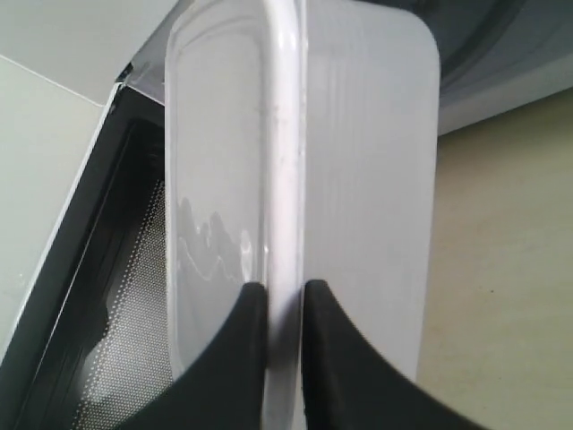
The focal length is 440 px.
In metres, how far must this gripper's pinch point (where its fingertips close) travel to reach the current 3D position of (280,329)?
0.03

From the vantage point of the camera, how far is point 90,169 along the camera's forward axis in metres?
0.36

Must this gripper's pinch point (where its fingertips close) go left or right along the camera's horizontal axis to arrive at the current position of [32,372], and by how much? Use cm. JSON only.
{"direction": "left", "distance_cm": 17.1}

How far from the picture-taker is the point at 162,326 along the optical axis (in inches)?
14.85

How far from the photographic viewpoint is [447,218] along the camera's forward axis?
38.1 cm

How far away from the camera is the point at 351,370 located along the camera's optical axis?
0.245 feet

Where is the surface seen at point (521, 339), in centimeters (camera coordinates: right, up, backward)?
(15.7, -9.5, -29.6)

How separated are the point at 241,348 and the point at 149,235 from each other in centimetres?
32.0

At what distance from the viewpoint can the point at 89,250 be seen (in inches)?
13.33

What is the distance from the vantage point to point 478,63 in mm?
357

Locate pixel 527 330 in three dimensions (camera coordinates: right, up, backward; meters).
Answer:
(0.161, -0.089, -0.295)

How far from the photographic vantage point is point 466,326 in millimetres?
329

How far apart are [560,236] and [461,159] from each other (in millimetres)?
115

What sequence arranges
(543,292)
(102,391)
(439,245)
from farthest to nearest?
(439,245), (102,391), (543,292)

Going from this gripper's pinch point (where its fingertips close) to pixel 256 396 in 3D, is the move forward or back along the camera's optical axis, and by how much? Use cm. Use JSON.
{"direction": "back", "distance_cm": 4.9}

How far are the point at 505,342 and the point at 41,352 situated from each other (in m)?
0.32

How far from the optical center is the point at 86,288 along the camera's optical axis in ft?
1.10

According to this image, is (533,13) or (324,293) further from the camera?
(533,13)

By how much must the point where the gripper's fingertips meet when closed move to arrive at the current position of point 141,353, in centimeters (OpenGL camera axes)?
(-11.8, -9.3, -23.9)

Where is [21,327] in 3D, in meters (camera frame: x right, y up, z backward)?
(-0.176, -0.087, -0.297)

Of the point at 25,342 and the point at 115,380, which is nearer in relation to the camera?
the point at 25,342

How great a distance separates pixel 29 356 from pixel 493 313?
322 millimetres

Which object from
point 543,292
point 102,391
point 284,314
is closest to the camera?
point 284,314

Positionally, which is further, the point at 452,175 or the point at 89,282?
the point at 452,175

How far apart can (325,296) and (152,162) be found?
1.051 ft

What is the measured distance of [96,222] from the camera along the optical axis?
1.138 ft

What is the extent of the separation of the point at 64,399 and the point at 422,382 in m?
0.26
